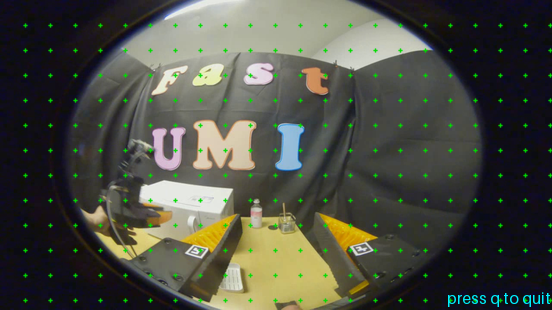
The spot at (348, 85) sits 0.87m from the camera.
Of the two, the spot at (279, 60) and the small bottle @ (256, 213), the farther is the spot at (279, 60).
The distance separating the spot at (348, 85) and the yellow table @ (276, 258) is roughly 1.36m.
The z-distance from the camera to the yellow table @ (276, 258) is 0.43m.
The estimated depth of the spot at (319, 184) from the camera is 0.91m.
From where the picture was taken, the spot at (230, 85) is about 0.83m away.
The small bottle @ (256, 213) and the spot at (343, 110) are 0.96m apart.
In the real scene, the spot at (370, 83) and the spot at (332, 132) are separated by 0.56m, point to point.
